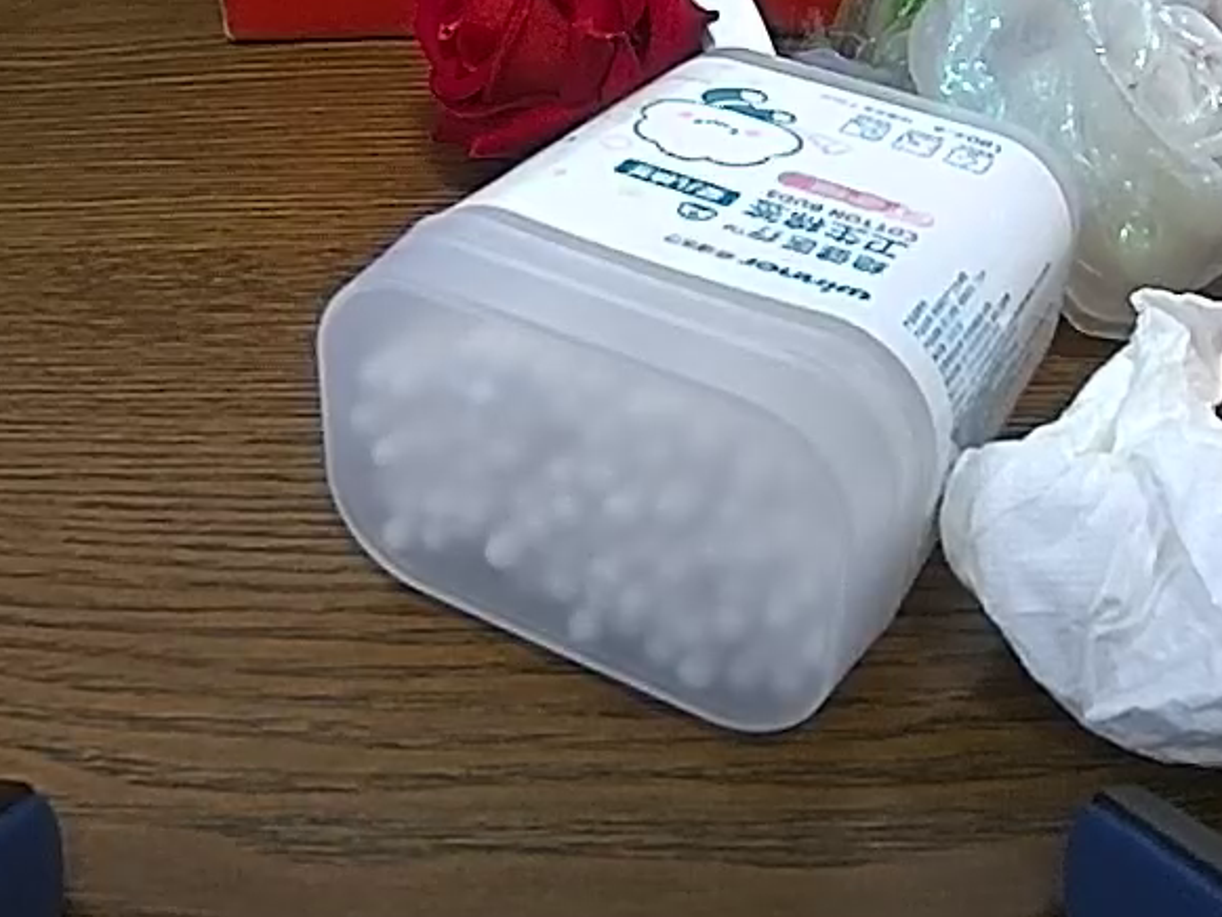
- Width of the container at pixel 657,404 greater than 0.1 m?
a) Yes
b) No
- b
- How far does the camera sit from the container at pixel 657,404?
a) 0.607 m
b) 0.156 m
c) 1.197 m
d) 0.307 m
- b
